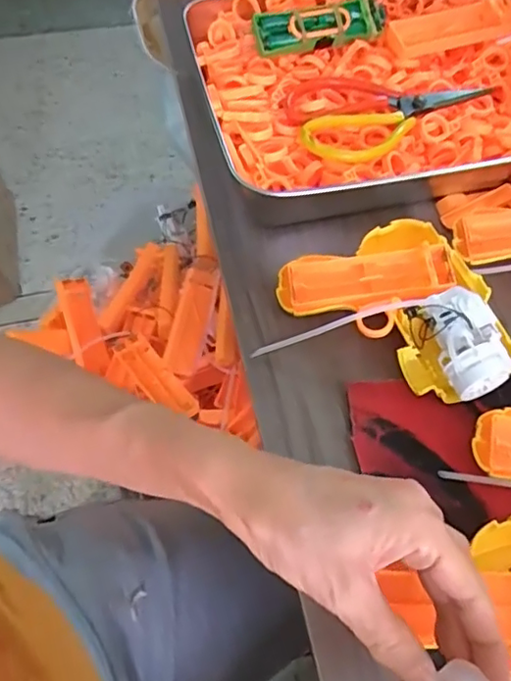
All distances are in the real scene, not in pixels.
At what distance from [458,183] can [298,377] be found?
20.8 centimetres

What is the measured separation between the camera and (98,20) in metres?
2.006

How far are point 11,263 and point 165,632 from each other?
1042 millimetres

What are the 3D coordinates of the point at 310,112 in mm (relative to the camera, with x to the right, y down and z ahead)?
(42, -174, 425)

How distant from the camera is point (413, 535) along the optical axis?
236mm

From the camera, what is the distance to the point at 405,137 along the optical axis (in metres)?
0.431

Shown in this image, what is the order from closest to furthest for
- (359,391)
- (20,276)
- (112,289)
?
(359,391), (112,289), (20,276)

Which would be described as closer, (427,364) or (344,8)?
(427,364)

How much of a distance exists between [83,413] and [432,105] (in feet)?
1.164

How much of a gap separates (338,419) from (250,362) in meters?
0.071

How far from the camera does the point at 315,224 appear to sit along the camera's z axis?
435 millimetres

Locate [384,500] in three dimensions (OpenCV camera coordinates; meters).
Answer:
(0.054, 0.067, 0.240)

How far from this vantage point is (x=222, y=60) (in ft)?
1.536

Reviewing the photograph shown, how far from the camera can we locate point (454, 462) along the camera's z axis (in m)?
0.341

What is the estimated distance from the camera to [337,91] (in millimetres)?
455

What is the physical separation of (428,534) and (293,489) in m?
0.058

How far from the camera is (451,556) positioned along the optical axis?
0.237 m

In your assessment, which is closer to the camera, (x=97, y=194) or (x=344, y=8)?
(x=344, y=8)

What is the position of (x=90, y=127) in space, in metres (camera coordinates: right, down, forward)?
(-0.457, -0.592, 1.588)

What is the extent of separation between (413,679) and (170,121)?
0.868 m

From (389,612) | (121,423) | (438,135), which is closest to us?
(389,612)

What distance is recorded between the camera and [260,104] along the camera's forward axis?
0.440 meters

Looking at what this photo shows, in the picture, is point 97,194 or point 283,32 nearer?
point 283,32
